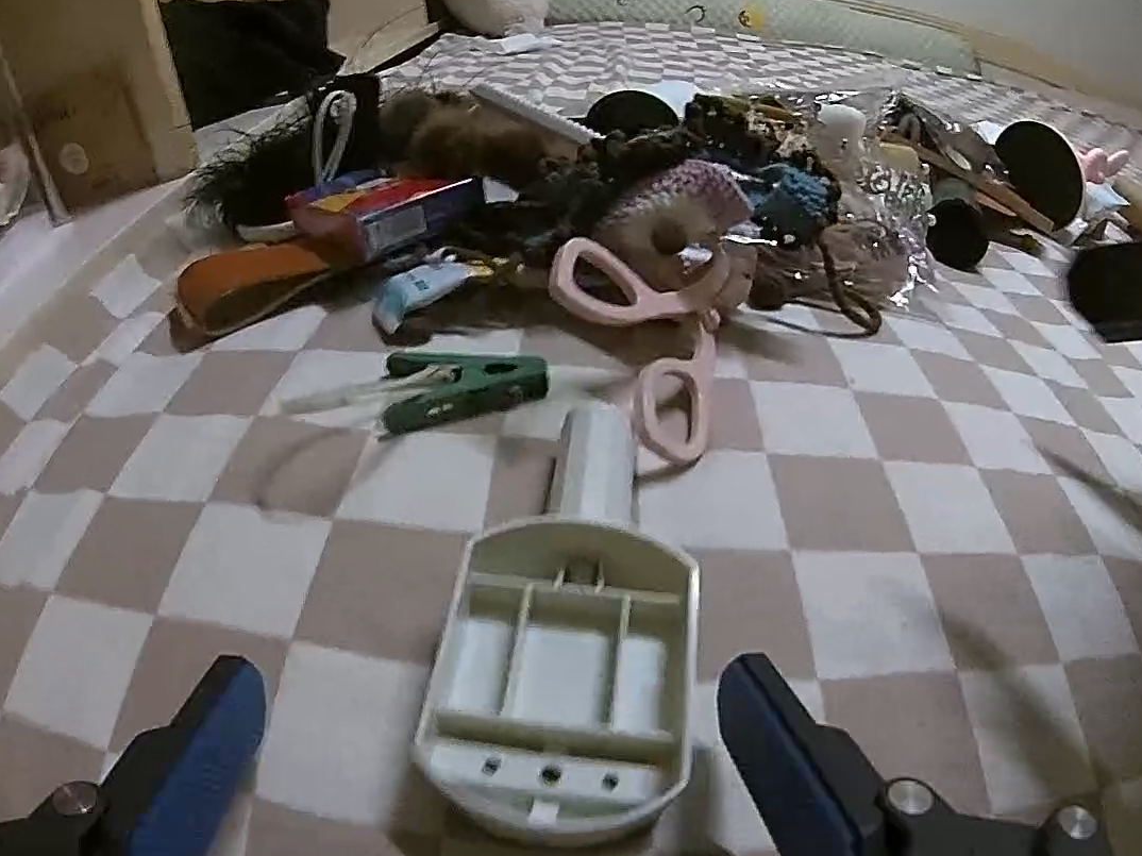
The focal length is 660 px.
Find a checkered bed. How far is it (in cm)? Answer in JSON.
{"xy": [970, 566], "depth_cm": 14.5}
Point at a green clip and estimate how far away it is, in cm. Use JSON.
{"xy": [466, 387], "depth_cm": 19.5}
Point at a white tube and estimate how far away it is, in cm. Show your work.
Location: (595, 459)
Edge pixels: (557, 456), (633, 466)
Size in the image = sqrt((633 - 557)**2 + (466 - 456)**2) = 77 px
Real size ~ 1.9 cm
Distance from the camera = focal length * real size / size in the image = 660 * 1.9 / 77 = 16.3 cm
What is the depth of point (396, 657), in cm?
14.0
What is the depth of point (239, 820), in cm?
11.4
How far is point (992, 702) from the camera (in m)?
0.116
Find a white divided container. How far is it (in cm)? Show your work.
Location: (555, 695)
Edge pixels: (452, 593), (696, 658)
Size in the image = sqrt((696 - 452)**2 + (658 - 593)**2) = 253 px
Real size ~ 4.9 cm
Distance from the camera = focal length * real size / size in the image = 660 * 4.9 / 253 = 12.8 cm
